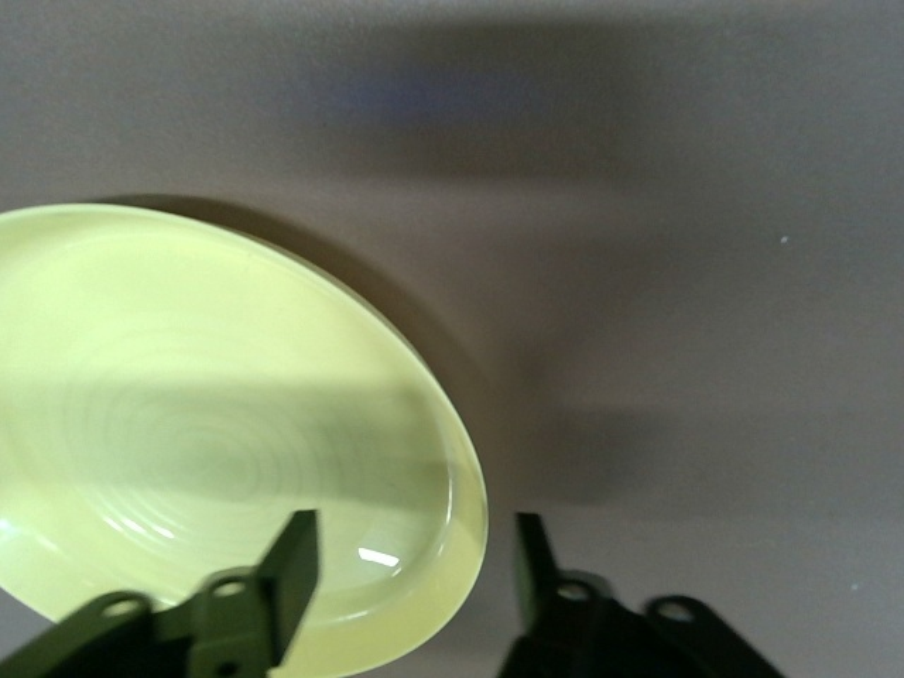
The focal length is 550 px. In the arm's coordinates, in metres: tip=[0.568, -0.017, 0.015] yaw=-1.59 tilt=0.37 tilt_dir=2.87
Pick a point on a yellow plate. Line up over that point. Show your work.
Yellow plate: at (202, 389)
Spot straight below the gripper: (425, 510)
Offset right in the image ~ -0.066 m
Offset up in the image ~ 0.042 m
Image right, in the arm's axes = (cos(yaw), sin(yaw)) = (cos(-1.59), sin(-1.59)) = (-0.019, -1.000)
Image up, in the arm's axes = (-sin(yaw), cos(yaw)) = (1.000, -0.019)
Move = offset right * image right + offset up * image up = -0.066 * (-0.019, -1.000) + 0.042 * (1.000, -0.019) = (0.043, 0.065) m
Goal = tip + move = (0.568, -0.017) + (0.043, 0.065) = (0.611, 0.048) m
Distance to move = sqrt(0.043**2 + 0.065**2) = 0.078 m
Lined up before the move (within 0.02 m)? 0.078 >= 0.02, so no
